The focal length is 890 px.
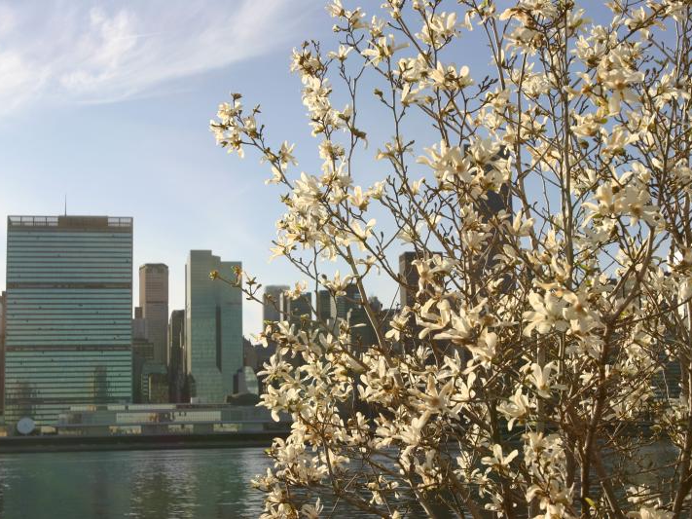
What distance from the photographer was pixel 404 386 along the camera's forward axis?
3.39 meters

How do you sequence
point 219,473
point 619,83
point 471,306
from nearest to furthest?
point 619,83, point 471,306, point 219,473

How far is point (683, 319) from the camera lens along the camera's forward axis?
394cm

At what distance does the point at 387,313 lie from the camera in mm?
4039

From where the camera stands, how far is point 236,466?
66.6 meters

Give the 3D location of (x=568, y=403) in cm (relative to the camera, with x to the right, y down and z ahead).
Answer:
(75, 49, 300)

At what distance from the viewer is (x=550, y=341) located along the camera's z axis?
3.79m

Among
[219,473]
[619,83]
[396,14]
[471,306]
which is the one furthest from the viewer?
[219,473]

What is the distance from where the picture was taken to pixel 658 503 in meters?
3.86

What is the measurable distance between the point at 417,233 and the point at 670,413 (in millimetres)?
2234

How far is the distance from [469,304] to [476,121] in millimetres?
1215

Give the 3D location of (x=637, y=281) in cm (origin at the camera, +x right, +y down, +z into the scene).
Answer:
(87, 7, 267)

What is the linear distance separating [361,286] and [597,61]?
54.4 inches

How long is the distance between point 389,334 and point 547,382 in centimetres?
106

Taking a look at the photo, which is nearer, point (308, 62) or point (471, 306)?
point (471, 306)

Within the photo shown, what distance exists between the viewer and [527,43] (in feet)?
11.4

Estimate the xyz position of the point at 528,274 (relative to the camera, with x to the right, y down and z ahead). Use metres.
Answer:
(0.79, 0.06, 3.84)

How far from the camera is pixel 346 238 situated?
3.80 metres

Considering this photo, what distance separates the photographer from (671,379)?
233 inches

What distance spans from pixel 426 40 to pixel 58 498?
4425 centimetres

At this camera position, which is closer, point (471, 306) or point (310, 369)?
point (471, 306)

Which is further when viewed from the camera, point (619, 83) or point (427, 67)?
point (427, 67)

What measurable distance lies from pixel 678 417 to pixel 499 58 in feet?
7.43
